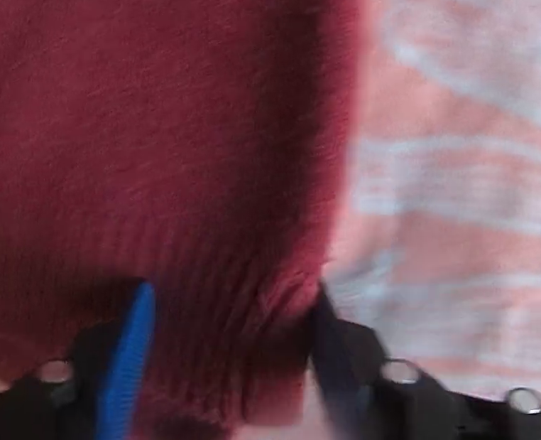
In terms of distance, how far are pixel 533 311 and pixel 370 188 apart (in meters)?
0.065

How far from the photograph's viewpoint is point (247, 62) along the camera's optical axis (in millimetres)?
112

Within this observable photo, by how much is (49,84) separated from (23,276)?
0.062 meters

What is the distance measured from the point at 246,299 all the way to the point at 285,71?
0.198 feet

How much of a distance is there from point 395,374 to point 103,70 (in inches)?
4.38

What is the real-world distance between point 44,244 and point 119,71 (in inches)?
2.26

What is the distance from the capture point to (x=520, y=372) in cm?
11.6

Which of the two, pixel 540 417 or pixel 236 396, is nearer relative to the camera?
pixel 540 417

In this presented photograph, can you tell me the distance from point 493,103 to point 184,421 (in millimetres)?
133

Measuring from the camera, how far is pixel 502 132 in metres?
0.117

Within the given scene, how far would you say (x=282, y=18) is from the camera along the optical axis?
11.0 centimetres

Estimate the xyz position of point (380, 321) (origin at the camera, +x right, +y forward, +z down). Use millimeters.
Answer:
(33, 124, 30)

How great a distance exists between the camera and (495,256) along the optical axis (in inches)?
4.65

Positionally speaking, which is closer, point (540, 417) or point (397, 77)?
point (540, 417)

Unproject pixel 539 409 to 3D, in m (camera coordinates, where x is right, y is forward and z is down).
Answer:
(0.055, 0.070, 0.038)

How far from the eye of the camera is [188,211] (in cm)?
11.6

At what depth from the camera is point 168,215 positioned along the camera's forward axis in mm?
116

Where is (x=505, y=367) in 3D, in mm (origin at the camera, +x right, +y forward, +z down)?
(74, 118, 47)

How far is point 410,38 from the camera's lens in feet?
0.395

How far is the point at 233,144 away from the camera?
4.50 inches

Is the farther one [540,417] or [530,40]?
[530,40]
